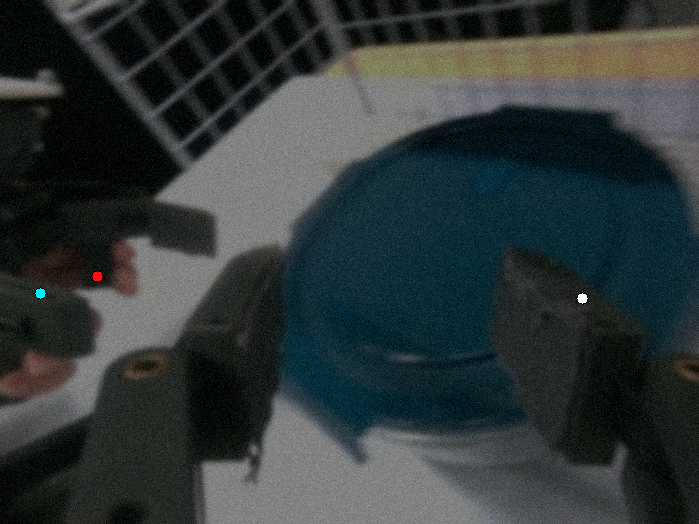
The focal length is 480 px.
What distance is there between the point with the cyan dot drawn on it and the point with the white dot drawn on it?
15.8 cm
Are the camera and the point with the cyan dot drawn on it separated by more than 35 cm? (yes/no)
no
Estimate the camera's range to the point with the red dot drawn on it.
24.7 cm
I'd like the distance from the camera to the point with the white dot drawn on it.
8.0 cm
